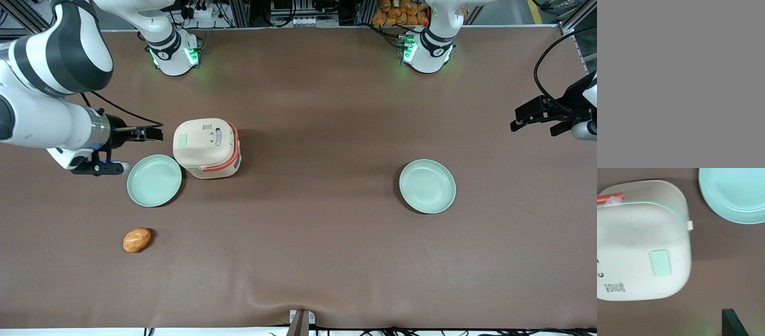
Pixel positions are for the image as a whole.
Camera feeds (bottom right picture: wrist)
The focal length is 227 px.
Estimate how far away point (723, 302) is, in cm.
58.6
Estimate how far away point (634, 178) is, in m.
0.453
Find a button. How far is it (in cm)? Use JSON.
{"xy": [662, 263], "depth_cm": 31.8}
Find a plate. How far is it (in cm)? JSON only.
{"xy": [756, 168], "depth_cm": 41.7}
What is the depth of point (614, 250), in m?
0.316
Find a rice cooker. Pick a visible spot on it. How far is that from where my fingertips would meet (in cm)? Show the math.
Where the fingertips would meet: at (657, 307), depth ≈ 15.5 cm
Rice cooker: at (628, 245), depth ≈ 31.0 cm
Forward = object depth − fingertip depth = 31.0 − 15.5 = 15.5 cm
Right of the fingertips ≈ -4.9 cm
Down from the fingertips ≈ -3.3 cm
Total distance = √(forward² + right² + down²) = √(15.5² + (-4.9)² + (-3.3)²) = 16.6 cm
